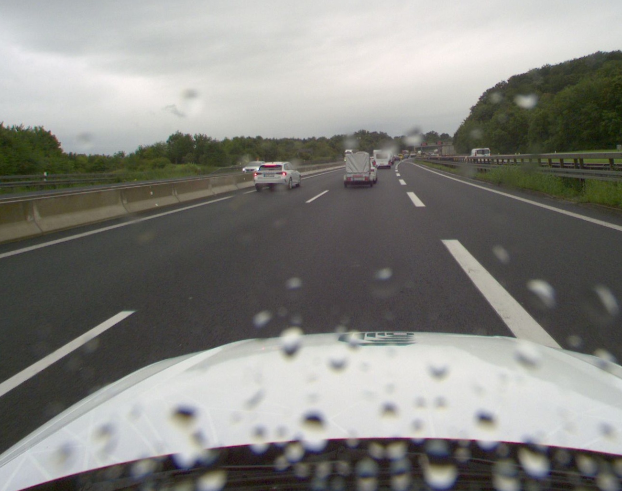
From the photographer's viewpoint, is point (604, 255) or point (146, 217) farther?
point (146, 217)

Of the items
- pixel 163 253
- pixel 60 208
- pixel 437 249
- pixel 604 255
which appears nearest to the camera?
pixel 604 255

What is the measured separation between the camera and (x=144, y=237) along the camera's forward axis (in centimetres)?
1045

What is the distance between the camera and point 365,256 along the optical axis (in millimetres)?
7334

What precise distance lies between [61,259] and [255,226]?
13.1 feet

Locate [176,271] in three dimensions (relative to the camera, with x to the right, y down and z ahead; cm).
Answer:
(-182, 30, 693)

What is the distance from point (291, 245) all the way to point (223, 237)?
1927mm

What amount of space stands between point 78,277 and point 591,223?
31.5 ft

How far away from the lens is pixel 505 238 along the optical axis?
8115 millimetres

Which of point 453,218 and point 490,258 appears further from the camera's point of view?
point 453,218

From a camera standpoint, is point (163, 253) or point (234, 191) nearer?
point (163, 253)

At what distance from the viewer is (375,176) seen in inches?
1052

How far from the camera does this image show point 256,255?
787 centimetres

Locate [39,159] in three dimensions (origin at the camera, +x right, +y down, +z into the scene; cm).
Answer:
(-4536, -1492, 8381)

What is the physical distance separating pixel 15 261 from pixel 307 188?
1679cm

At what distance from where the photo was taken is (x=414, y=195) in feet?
59.8

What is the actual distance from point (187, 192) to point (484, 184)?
1490 centimetres

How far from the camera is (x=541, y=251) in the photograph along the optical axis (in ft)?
23.0

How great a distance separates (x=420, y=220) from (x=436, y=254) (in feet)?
12.8

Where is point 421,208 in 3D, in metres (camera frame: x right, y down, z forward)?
(3.32, -1.07, 13.49)

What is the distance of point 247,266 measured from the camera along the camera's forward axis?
696 cm

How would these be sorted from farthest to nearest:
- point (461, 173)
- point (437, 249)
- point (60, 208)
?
point (461, 173) > point (60, 208) > point (437, 249)

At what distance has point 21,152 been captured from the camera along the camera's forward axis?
84.5m
